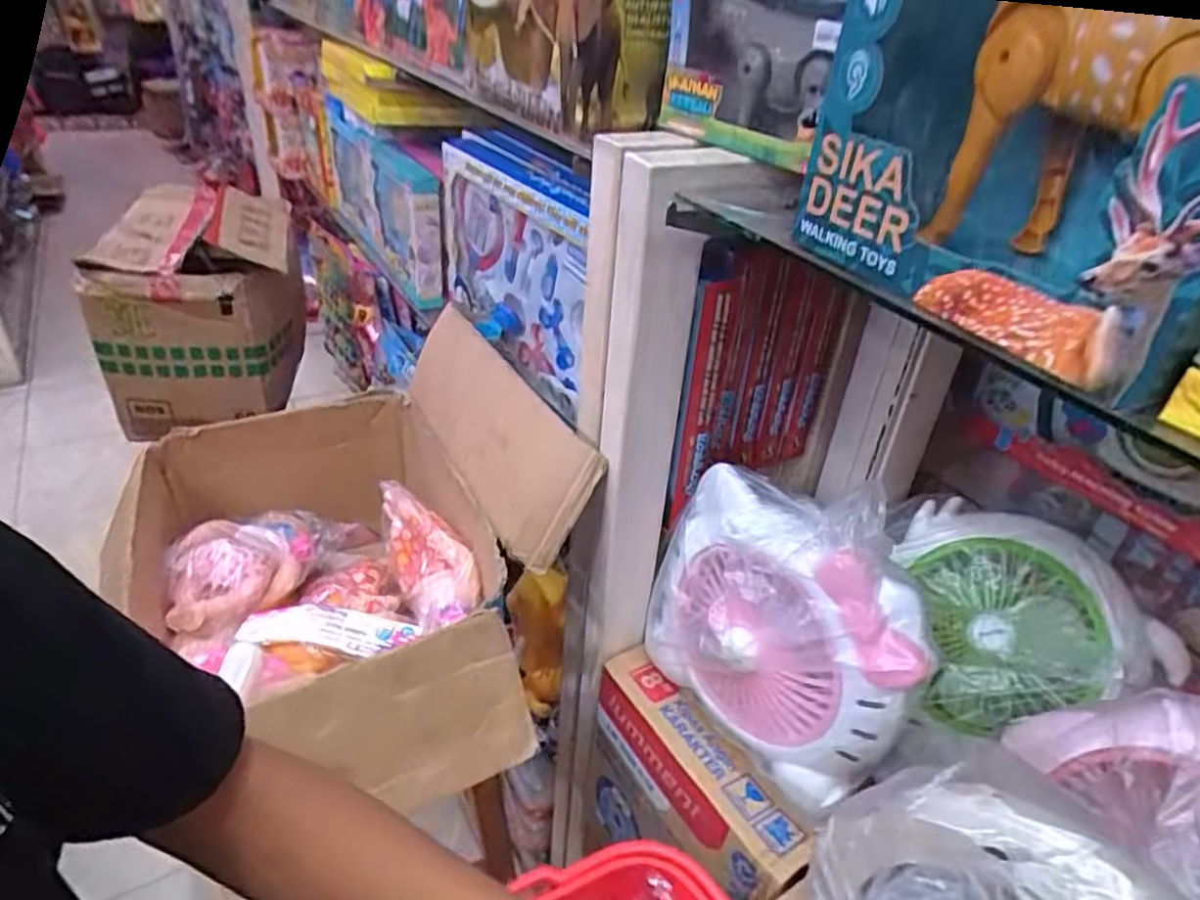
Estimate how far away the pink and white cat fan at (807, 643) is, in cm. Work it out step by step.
Edges: (684, 506), (901, 732)
Physical size ≈ 27.6 cm
Size in pixels = √((901 − 684)² + (732 − 506)²) = 313 px
Focal length ≈ 740 px
Distance from the camera = focal length × physical size / size in pixels = 740 × 27.6 / 313 = 65.3 cm
